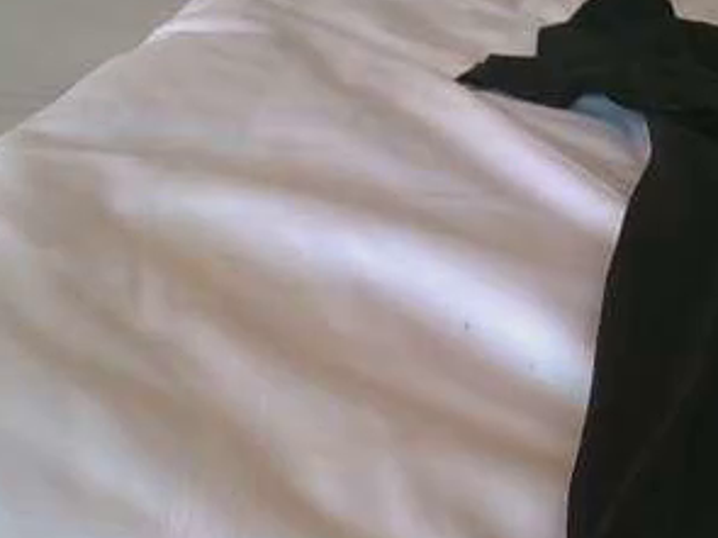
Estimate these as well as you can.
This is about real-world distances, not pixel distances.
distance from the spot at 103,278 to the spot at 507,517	6.3 inches
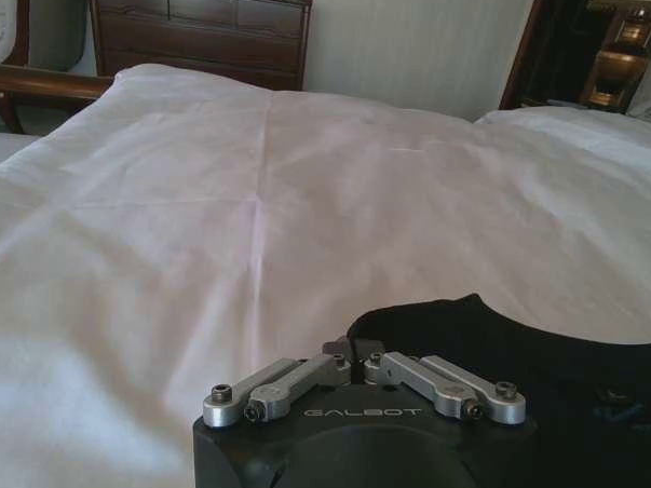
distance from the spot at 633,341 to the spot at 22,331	16.7 inches
